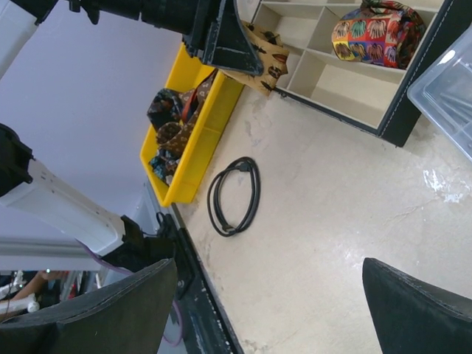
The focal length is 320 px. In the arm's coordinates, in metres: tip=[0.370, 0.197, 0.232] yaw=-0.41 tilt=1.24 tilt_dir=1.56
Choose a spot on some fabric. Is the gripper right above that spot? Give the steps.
Fabric: pixel (377, 32)
Spot straight below the gripper: (448, 271)
Gap right in the picture ≈ 0.003 m
Gap up in the picture ≈ 0.219 m
Picture right, in the arm's axes = (cos(yaw), sin(yaw)) = (cos(-0.41), sin(-0.41)) = (0.917, -0.399)
Picture up, in the arm's axes = (-sin(yaw), cos(yaw)) = (0.399, 0.917)
Move = gap right × picture right + gap up × picture up = 0.003 × (0.917, -0.399) + 0.219 × (0.399, 0.917) = (0.090, 0.200) m
Goal = tip + move = (0.370, 0.197) + (0.090, 0.200) = (0.460, 0.397) m
Distance to move = √(0.090² + 0.200²) = 0.219 m
Lined up (within 0.02 m)? 0.219 ≥ 0.02, so no
